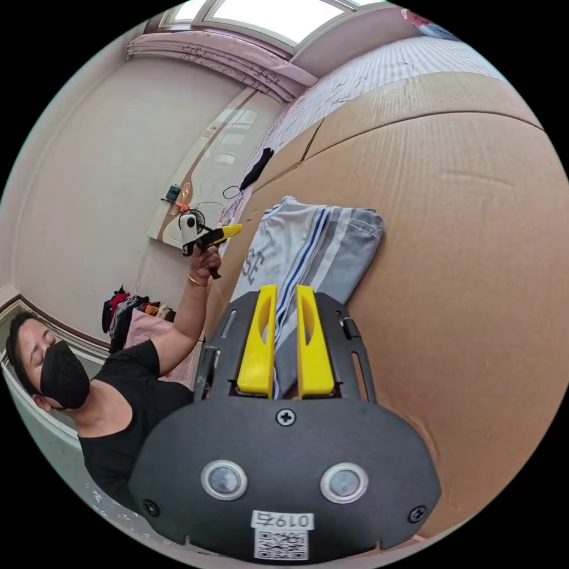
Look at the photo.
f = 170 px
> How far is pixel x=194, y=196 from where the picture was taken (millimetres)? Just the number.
1845
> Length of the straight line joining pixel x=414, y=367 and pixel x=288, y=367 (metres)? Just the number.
0.23
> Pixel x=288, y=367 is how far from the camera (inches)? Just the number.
12
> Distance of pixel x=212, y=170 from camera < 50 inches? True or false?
false
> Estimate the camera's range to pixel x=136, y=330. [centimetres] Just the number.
142
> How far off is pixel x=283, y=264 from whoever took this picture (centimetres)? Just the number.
44
